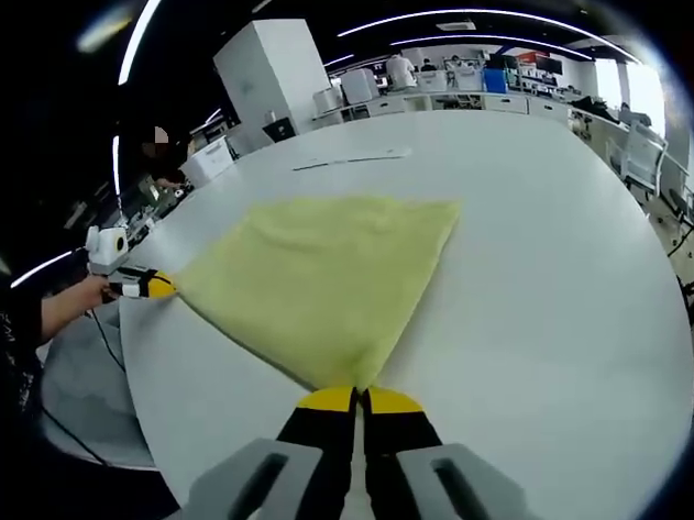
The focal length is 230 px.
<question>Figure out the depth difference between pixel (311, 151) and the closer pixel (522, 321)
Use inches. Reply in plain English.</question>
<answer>Roughly 21.7 inches farther from the camera.</answer>
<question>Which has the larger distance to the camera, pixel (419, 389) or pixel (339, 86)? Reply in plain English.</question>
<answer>Pixel (339, 86) sits farther back.</answer>
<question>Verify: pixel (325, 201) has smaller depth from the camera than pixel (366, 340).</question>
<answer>no</answer>
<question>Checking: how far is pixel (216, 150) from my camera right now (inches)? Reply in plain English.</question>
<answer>Pixel (216, 150) sits about 47.3 inches away.</answer>
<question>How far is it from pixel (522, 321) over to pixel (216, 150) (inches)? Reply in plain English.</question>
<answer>Around 64.6 inches.</answer>
